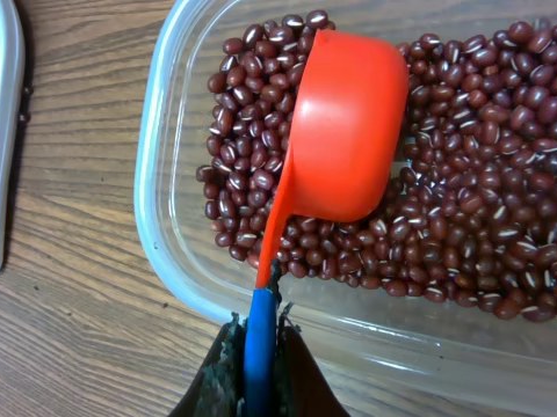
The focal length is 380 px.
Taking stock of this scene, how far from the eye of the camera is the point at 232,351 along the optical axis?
0.08 m

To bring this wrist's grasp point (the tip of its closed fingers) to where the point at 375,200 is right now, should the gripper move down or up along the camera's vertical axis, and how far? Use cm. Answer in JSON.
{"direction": "up", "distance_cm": 3.7}

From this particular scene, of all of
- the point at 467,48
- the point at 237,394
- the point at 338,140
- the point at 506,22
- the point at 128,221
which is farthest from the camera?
the point at 128,221

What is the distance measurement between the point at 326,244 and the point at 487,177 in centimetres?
5.7

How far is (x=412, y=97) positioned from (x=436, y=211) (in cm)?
4.3

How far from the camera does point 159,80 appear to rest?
12.1 cm

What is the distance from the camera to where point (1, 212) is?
9.98 inches

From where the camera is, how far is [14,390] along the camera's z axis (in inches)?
9.83

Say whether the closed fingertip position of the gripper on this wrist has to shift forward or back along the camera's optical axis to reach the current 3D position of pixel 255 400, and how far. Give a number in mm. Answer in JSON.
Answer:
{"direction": "back", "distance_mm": 28}

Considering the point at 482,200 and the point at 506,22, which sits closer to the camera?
the point at 482,200

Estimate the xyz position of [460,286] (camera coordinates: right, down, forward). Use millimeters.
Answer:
(59, 26, 123)

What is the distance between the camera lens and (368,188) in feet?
0.37

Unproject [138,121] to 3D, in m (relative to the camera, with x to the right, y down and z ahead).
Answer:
(-0.083, -0.052, 0.222)

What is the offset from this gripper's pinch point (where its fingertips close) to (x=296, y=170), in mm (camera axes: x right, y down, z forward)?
(7, -45, 16)

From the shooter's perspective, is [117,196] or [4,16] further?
[4,16]

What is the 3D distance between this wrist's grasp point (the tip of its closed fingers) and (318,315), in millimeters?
81

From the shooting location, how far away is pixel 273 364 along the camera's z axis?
0.241 feet

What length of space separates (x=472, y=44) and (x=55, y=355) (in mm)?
278

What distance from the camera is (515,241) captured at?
0.12 m

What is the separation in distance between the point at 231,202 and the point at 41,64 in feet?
0.71

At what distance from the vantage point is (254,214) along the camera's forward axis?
0.14 m

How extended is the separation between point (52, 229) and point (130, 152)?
0.263 feet

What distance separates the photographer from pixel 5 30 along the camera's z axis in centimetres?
24.5

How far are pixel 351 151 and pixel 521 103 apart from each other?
2.46 inches

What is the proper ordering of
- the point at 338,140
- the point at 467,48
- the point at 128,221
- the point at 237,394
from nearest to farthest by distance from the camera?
the point at 237,394, the point at 338,140, the point at 467,48, the point at 128,221

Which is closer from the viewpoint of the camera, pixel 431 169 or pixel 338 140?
pixel 338 140

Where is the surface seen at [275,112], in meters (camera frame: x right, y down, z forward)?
(-0.001, -0.034, 0.136)
